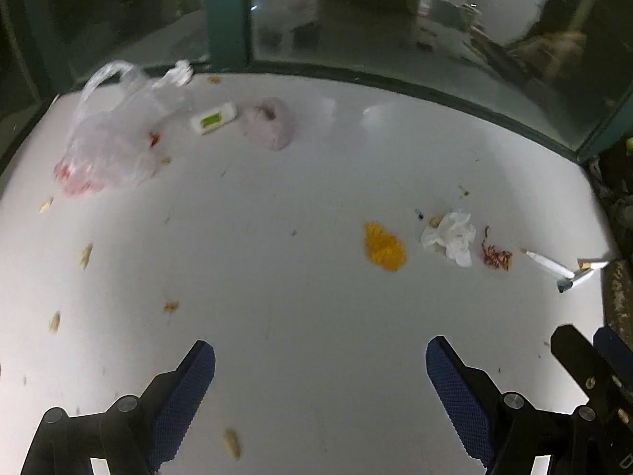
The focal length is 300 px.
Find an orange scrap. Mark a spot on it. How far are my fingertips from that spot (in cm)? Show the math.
Where the fingertips would meet: at (319, 340), depth ≈ 13.1 cm
Orange scrap: at (385, 247), depth ≈ 31.7 cm
Ahead = object depth − fingertip depth = 31.7 − 13.1 = 18.6 cm
Right of the fingertips ≈ 7.1 cm
Down from the fingertips ≈ -5.2 cm
Straight-line distance = √(ahead² + right² + down²) = √(18.6² + 7.1² + (-5.2)²) = 20.6 cm
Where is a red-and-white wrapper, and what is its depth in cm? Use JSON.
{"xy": [496, 255], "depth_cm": 32.9}
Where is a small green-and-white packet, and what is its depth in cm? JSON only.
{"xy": [215, 118], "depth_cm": 35.5}
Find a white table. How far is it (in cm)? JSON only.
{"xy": [303, 316], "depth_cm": 27.6}
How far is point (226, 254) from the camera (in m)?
0.30
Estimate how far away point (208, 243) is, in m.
0.30
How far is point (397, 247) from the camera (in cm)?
31.8
